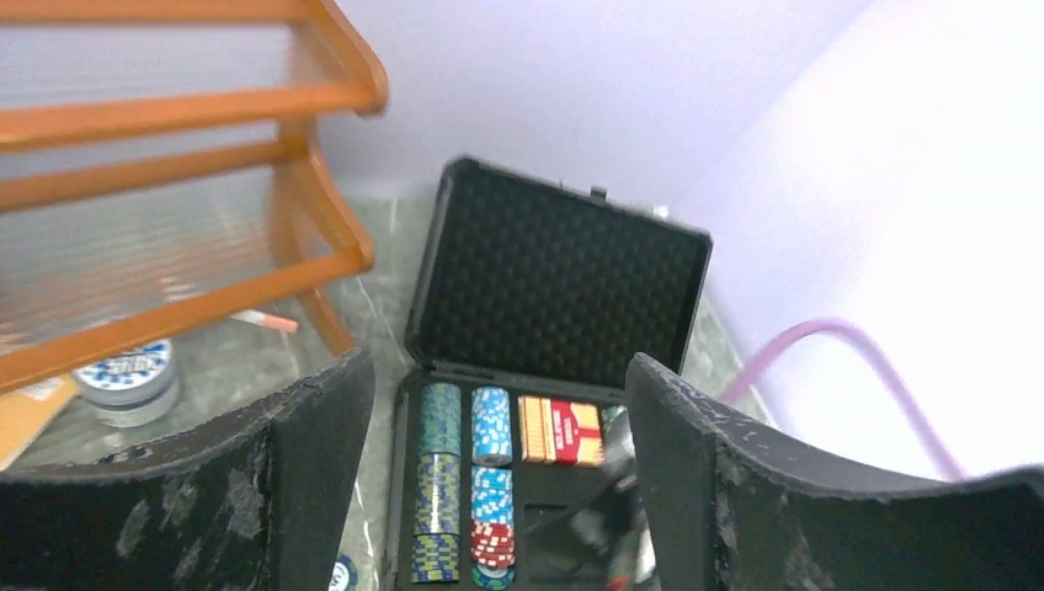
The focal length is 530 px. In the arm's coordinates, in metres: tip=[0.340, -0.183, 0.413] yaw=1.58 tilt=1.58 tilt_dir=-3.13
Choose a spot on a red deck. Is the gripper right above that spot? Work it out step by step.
Red deck: at (560, 431)
Going straight down, the gripper lands at: (343, 552)
Error right in the picture ≈ 0.206 m
Error up in the picture ≈ 0.162 m
Picture right, in the arm's axes = (cos(yaw), sin(yaw)) = (cos(1.58), sin(1.58)) = (-0.009, 1.000)
Picture up, in the arm's axes = (-sin(yaw), cos(yaw)) = (-1.000, -0.009)
Move = error right * picture right + error up * picture up = 0.206 * (-0.009, 1.000) + 0.162 * (-1.000, -0.009) = (-0.164, 0.205) m
Target = tip + move = (0.340, -0.183) + (-0.164, 0.205) = (0.176, 0.022) m
Length of the move = sqrt((-0.164)^2 + 0.205^2) = 0.263 m
Lined up (within 0.02 m)? 0.263 >= 0.02, so no
